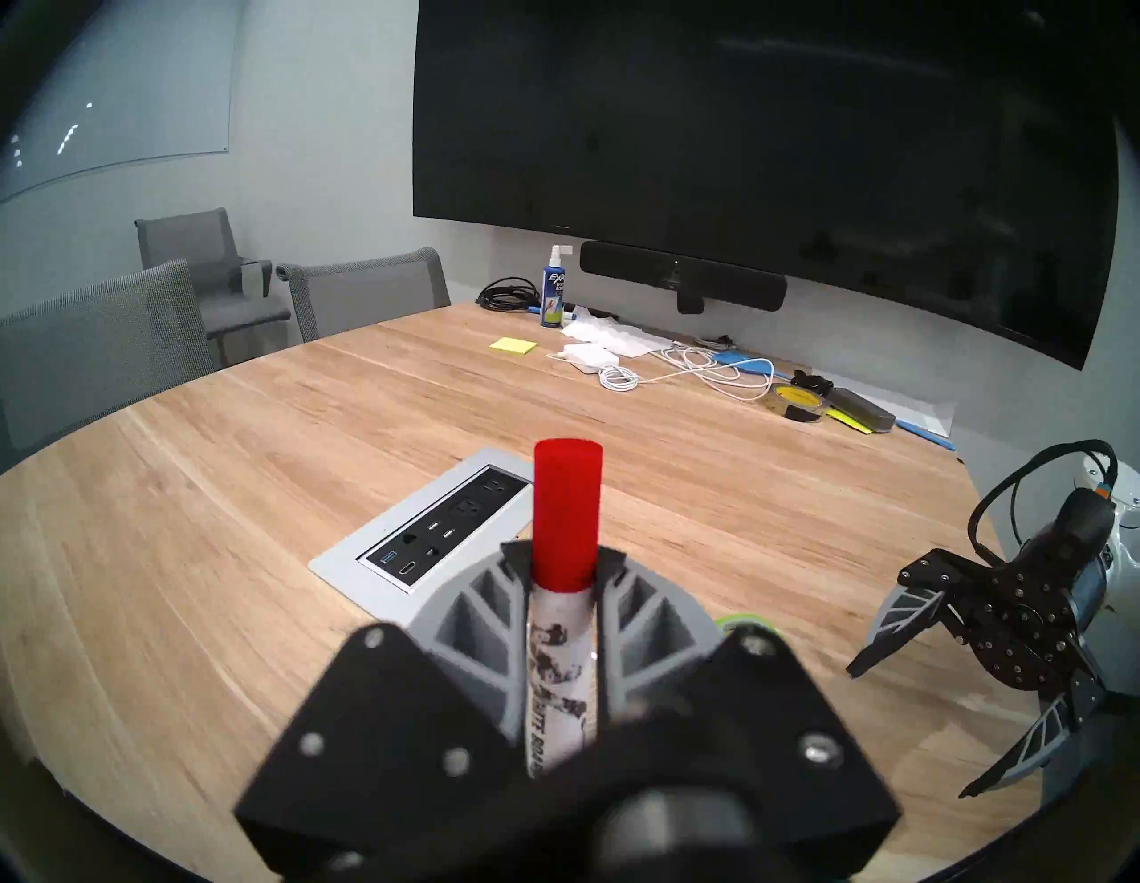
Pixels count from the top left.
The red cap: how long? 0.038 m
Teleop here, how wide is the red cap so I can set the jaws? 0.015 m
